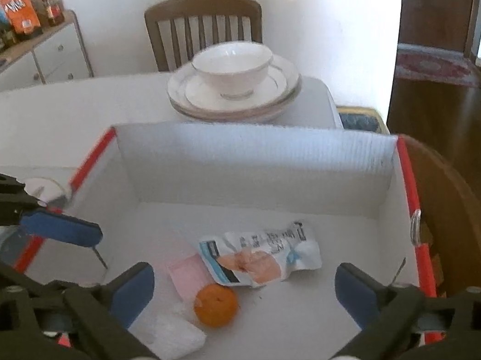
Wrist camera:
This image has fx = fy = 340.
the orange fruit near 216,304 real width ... 3.5 centimetres.
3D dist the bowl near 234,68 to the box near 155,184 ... 21.7 centimetres.
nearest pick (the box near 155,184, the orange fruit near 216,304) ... The orange fruit.
